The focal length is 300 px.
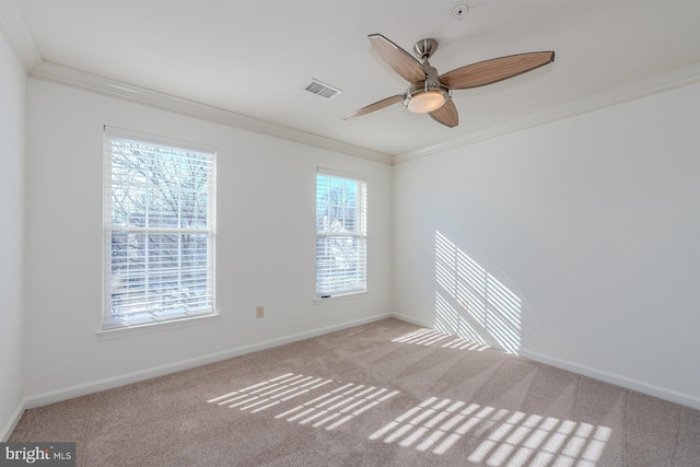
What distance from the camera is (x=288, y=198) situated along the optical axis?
3.61 metres

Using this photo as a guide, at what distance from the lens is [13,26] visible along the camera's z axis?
1.79 meters

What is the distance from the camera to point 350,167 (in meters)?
4.25

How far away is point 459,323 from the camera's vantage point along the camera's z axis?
3.81 metres

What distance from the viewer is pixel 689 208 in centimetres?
233

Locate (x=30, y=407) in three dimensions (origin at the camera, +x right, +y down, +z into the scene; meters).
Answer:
(-2.32, 1.26, 2.19)

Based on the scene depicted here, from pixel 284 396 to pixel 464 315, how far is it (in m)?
2.38

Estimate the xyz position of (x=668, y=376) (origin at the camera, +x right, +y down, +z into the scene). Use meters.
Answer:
(2.52, 1.13, 2.38)

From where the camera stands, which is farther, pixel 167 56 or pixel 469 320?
pixel 469 320

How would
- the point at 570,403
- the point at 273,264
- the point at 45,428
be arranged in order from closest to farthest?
the point at 45,428 → the point at 570,403 → the point at 273,264

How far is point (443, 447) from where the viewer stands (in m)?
1.84

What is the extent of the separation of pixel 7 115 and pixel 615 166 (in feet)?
14.8

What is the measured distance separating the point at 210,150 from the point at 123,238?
3.72 ft

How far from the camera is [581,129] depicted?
285 centimetres

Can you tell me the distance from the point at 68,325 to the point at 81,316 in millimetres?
93

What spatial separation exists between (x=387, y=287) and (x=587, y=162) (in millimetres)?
2924

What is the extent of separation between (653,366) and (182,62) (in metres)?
4.41

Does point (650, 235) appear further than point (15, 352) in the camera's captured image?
Yes

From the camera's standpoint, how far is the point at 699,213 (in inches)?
90.1

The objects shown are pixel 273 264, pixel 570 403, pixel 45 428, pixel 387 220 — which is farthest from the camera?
pixel 387 220

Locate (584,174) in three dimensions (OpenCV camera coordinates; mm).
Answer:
(2202, -554, 2832)

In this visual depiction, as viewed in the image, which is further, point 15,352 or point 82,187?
point 82,187

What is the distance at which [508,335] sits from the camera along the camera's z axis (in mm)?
3348
